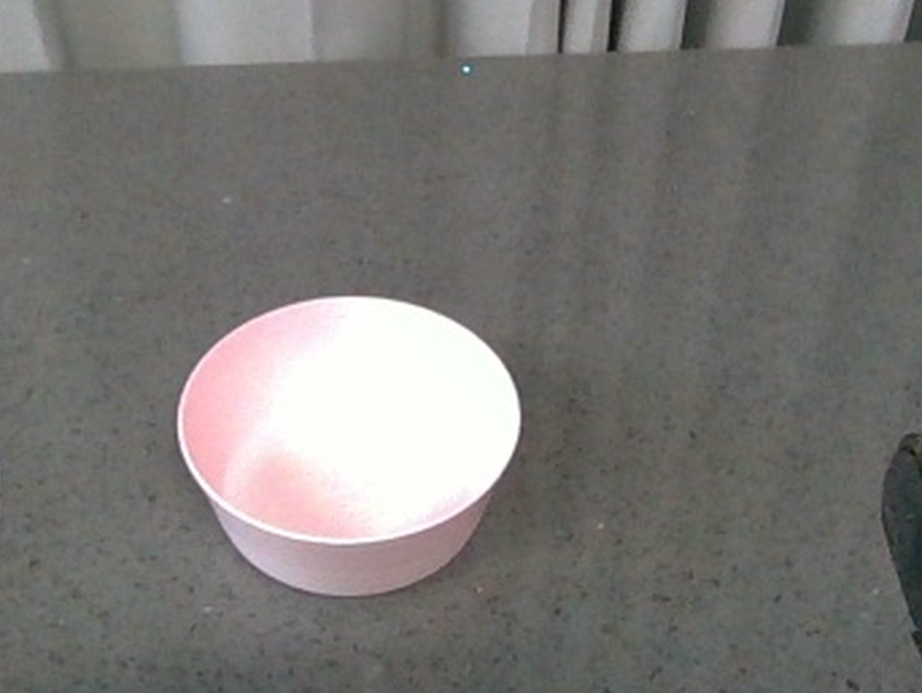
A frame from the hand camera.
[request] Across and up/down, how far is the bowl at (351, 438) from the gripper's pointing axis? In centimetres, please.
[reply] left 0.9 centimetres, down 22.5 centimetres
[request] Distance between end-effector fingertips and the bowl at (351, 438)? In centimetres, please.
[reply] around 34.4 centimetres
